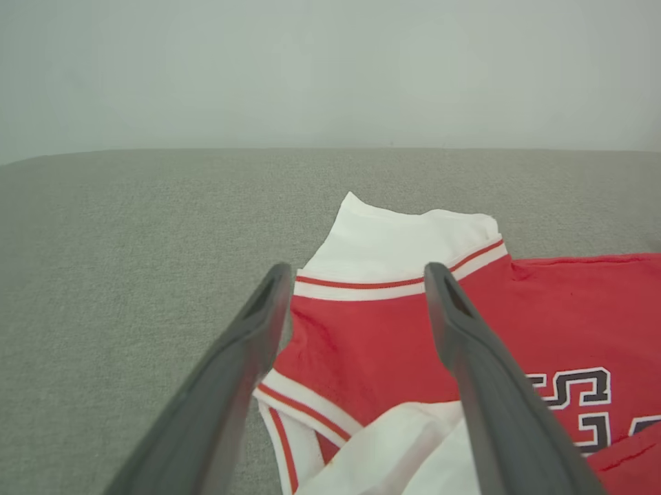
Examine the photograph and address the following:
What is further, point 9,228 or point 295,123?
point 295,123

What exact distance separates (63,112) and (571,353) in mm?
656

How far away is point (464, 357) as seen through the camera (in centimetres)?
7.3

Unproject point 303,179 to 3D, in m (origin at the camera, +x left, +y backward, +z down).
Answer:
(0.027, -0.335, -0.069)

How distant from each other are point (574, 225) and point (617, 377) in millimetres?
158

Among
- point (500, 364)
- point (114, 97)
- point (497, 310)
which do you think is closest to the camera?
point (500, 364)

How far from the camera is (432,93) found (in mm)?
527

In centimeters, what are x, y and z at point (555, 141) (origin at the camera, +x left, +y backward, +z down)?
(-44.6, -62.3, -21.2)

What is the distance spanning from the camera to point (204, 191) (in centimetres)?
31.6

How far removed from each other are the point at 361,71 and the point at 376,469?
50.0 centimetres

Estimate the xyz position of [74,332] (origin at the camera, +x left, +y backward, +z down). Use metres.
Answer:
(0.158, -0.214, 0.053)

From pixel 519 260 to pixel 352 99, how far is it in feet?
1.226

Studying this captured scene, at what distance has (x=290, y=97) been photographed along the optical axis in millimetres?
504

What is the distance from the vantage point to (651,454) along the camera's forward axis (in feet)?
0.565

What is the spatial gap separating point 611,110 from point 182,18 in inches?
29.57

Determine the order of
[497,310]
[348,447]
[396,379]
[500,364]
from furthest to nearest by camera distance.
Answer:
[497,310] → [396,379] → [348,447] → [500,364]

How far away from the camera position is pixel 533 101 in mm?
558

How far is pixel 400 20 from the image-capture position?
0.445m

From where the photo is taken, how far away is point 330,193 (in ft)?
1.045

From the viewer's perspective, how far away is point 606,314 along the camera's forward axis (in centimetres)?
23.1

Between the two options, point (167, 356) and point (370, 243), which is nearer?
point (167, 356)

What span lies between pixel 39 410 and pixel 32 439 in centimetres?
1.5
